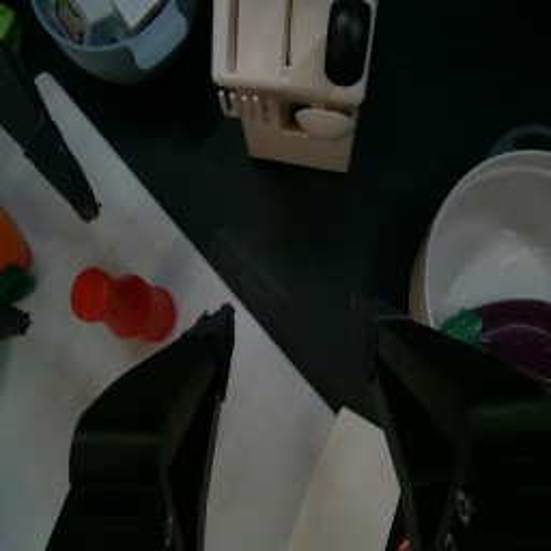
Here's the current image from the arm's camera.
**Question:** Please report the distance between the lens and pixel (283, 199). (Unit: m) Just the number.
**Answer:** 0.267

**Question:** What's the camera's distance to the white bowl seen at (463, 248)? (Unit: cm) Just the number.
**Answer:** 24.1

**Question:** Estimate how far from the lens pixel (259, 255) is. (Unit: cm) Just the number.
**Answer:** 26.1

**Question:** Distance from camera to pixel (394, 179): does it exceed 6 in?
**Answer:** yes

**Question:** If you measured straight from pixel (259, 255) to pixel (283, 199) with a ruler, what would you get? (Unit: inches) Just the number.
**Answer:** 1.5

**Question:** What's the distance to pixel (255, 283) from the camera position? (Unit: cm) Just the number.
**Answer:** 25.7

